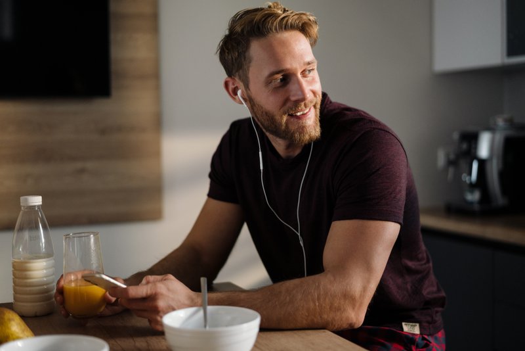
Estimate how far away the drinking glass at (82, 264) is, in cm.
128.6
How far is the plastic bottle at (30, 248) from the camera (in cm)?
136.8
